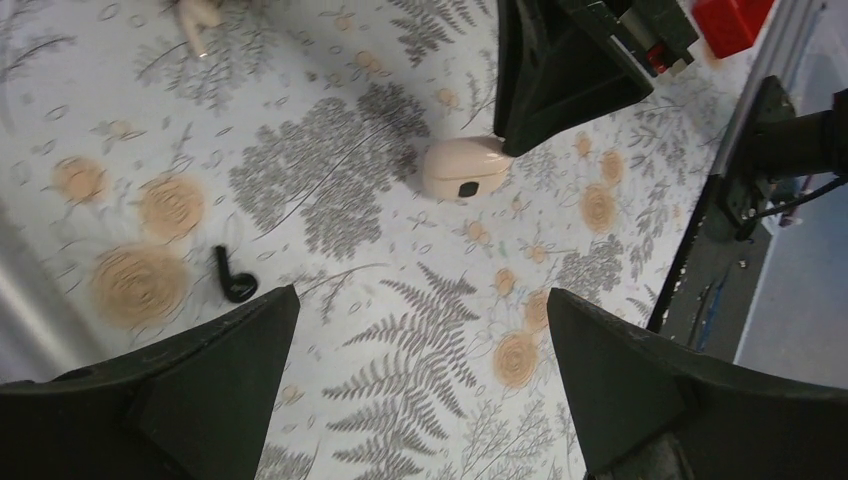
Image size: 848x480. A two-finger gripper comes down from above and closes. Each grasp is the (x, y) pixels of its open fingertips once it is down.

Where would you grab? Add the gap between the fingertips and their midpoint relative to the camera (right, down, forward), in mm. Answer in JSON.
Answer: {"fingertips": [[211, 301], [260, 266]], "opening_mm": 30, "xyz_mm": [-99, 20, 224]}

